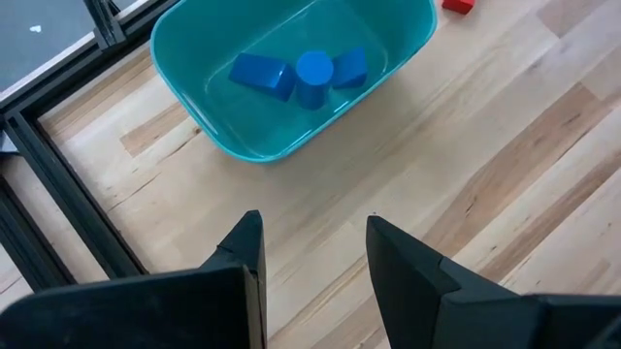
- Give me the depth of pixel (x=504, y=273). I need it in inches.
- I'd estimate 11.5 inches.
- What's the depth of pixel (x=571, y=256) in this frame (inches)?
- I'd estimate 11.6 inches.
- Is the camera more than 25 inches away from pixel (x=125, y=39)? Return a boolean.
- False
